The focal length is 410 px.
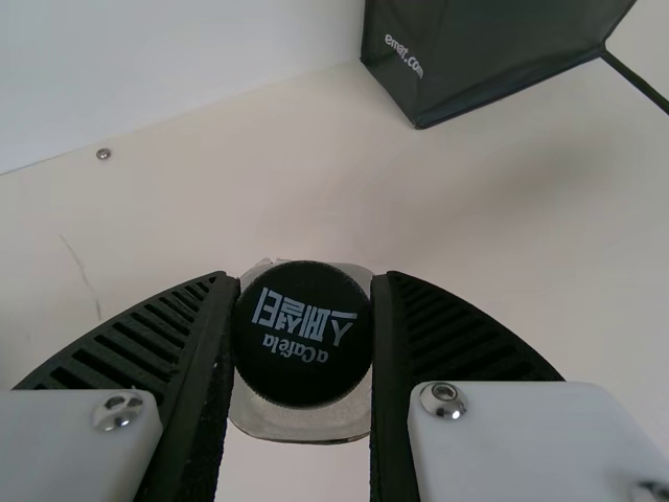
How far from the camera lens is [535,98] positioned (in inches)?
19.03

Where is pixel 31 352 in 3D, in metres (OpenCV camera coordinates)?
(-0.250, 0.089, 0.333)

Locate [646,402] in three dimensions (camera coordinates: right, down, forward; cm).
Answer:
(25.4, 12.8, 32.9)

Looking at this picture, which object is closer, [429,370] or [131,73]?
[429,370]

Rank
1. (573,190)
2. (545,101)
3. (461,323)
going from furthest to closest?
(545,101)
(573,190)
(461,323)

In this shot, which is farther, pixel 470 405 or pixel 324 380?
pixel 324 380

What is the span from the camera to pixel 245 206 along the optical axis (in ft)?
1.323

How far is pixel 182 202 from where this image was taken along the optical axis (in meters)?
0.404

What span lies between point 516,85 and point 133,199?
17.54 inches

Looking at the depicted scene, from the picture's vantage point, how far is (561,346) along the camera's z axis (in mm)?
348

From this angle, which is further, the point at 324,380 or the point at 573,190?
the point at 573,190

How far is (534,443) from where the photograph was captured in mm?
60

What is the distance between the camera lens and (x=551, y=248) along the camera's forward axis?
0.392m

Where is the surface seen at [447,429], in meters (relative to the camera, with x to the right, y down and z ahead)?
(0.018, 0.029, 0.063)

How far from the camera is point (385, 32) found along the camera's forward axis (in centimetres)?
43.5

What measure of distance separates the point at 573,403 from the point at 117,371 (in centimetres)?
8.4

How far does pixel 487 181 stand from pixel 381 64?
18.2cm

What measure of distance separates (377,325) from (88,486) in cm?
6.4

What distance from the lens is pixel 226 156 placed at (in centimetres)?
43.1

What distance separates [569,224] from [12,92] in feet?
1.755

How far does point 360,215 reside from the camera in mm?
402

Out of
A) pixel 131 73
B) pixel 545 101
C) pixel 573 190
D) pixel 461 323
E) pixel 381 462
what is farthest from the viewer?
pixel 545 101

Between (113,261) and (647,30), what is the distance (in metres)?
0.717
